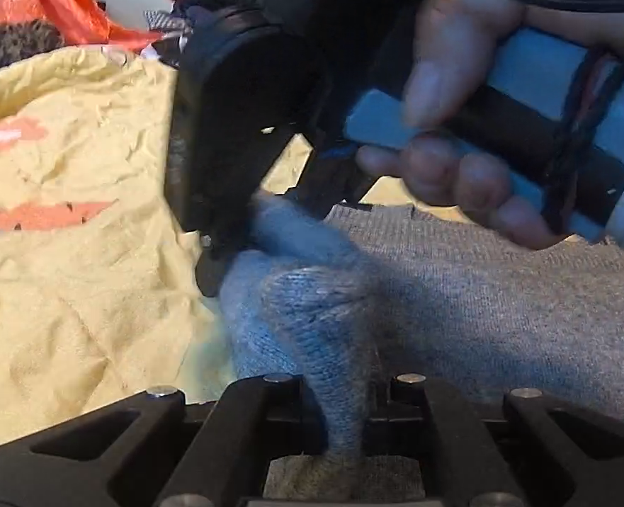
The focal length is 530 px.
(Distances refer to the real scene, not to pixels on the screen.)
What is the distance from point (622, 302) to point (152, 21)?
5.575 feet

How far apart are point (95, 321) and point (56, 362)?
3.2cm

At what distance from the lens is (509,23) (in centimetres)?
11.1

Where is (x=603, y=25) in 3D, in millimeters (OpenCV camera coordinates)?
(67, -53, 101)

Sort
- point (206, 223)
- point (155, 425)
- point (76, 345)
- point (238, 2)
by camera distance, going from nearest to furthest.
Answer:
point (155, 425)
point (206, 223)
point (76, 345)
point (238, 2)

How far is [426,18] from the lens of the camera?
0.387 ft

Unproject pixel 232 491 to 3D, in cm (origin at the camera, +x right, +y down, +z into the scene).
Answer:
(-1.1, 3.3, 6.7)

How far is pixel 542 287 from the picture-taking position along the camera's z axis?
0.270m

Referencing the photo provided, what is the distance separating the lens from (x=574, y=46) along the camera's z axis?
0.109 metres

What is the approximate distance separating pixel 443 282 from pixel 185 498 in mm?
226

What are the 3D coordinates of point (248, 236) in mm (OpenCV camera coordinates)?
(-23, -6, 190)

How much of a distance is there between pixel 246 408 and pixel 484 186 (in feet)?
0.262

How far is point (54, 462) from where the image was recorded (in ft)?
0.220

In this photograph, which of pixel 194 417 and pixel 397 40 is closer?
pixel 194 417

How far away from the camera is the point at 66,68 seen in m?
0.575

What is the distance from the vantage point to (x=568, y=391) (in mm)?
205

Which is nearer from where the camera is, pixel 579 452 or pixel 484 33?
pixel 579 452

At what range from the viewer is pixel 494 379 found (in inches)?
8.23

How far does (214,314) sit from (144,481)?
0.168 metres

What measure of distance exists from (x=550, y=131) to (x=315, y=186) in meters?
0.107

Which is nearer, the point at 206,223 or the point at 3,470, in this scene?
the point at 3,470

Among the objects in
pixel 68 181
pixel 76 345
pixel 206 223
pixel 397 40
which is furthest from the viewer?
pixel 68 181

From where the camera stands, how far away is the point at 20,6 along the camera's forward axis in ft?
2.431
